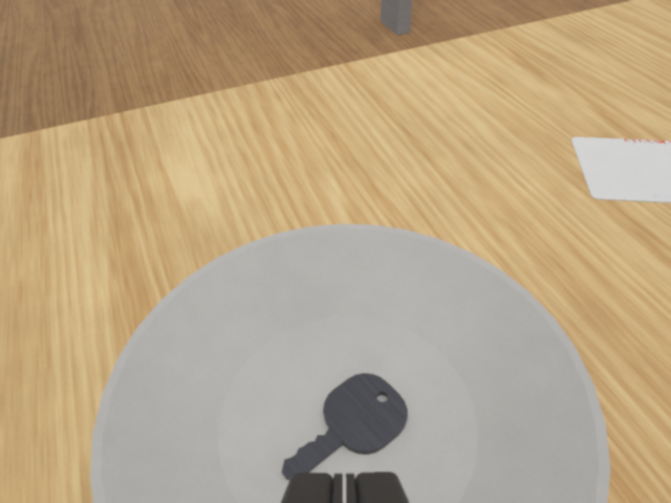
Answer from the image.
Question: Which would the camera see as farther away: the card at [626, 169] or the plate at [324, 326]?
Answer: The card.

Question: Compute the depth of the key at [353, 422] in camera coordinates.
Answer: 17.7cm.

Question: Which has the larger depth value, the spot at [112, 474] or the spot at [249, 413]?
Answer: The spot at [249, 413].

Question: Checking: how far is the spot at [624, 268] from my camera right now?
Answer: 23.1cm.

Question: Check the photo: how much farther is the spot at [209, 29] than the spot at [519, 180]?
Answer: 174.6cm.

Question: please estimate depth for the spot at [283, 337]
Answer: 20.5cm.

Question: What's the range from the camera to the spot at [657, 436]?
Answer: 17.8cm.

